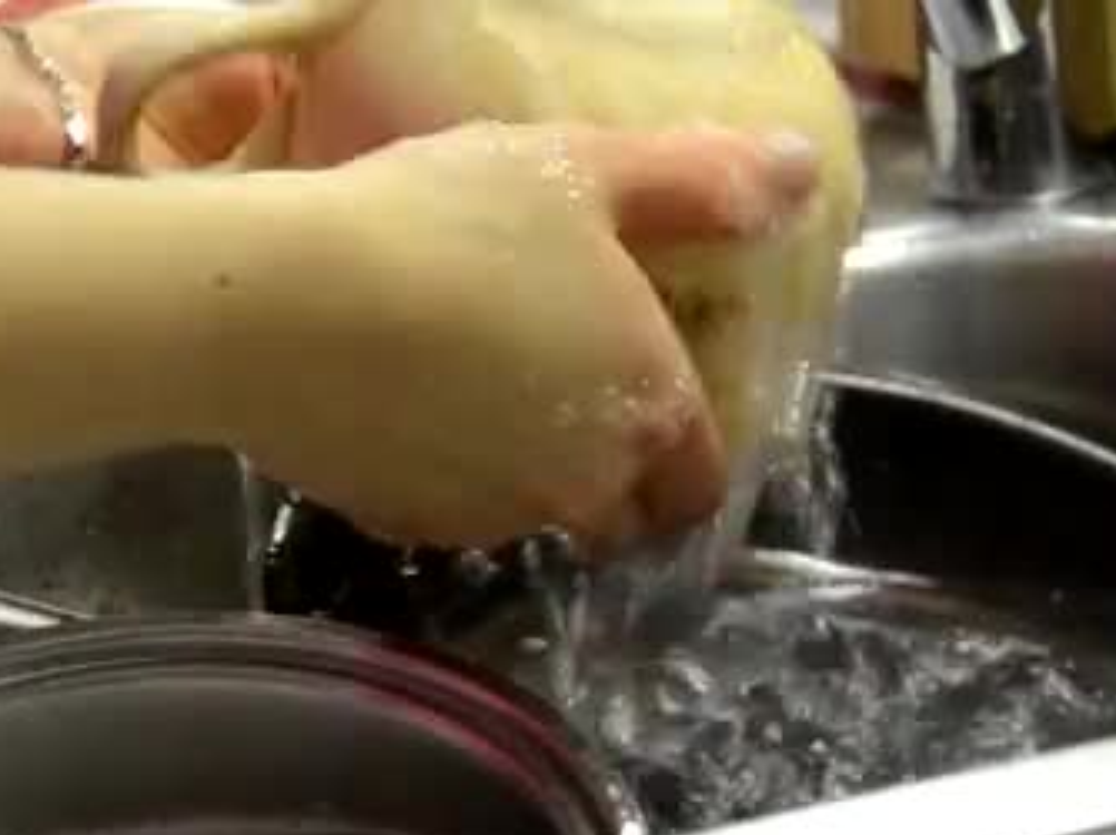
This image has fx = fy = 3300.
The straight-line distance between the point at (402,15) and the silver bracelet at (58,95) is 19.2 centimeters.
From where the picture was taken, the point at (342,41) is about 81.2 centimeters away.
Measured from the camera, the silver bracelet at (58,95) is 96.3 centimeters away.
The actual distance between the point at (142,756) and the point at (860,759) is close to 20.5 centimeters.
Comparing the point at (402,15) and the point at (860,759), the smaller distance from the camera belongs to the point at (402,15).
